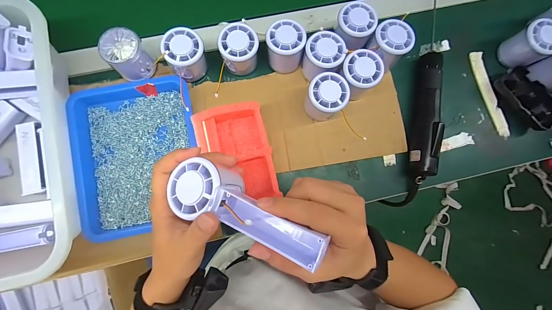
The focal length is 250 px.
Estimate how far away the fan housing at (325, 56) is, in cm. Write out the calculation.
Edge pixels: (335, 33), (309, 81)
Actual size across the line of sight ≈ 8.3 cm
Apparent size = √((335 - 309)² + (81 - 33)²) = 55 px
Depth = focal length × actual size / apparent size = 250 × 8.3 / 55 = 37.7 cm
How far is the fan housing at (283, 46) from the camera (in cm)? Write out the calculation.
Edge pixels: (285, 19), (285, 73)
Actual size across the line of sight ≈ 8.4 cm
Apparent size = 73 - 19 = 54 px
Depth = focal length × actual size / apparent size = 250 × 8.4 / 54 = 38.9 cm
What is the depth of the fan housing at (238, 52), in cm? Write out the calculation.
Edge pixels: (238, 22), (238, 75)
Actual size across the line of sight ≈ 8.2 cm
Apparent size = 75 - 22 = 53 px
Depth = focal length × actual size / apparent size = 250 × 8.2 / 53 = 38.7 cm
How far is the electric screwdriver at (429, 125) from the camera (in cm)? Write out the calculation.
Edge pixels: (435, 52), (421, 180)
Actual size across the line of sight ≈ 20.0 cm
Apparent size = √((435 - 421)² + (180 - 52)²) = 129 px
Depth = focal length × actual size / apparent size = 250 × 20.0 / 129 = 38.8 cm
